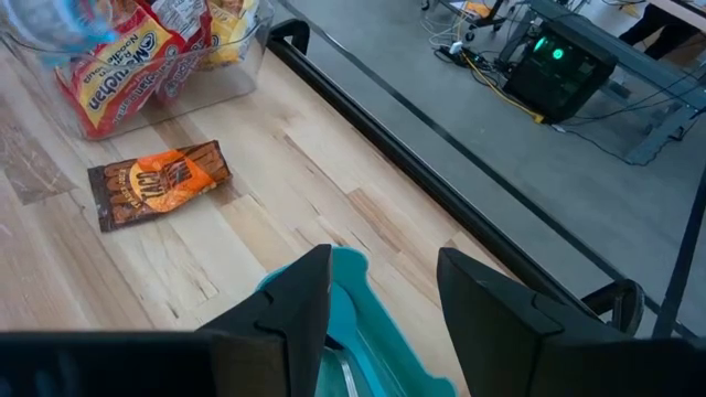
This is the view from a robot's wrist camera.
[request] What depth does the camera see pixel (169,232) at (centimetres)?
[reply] 33.1
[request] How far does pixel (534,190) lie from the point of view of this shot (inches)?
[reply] 83.8
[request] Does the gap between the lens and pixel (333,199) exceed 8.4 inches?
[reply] yes
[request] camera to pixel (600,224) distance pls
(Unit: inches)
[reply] 82.8
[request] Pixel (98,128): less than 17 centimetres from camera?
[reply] no
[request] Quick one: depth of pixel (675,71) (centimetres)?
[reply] 236.2
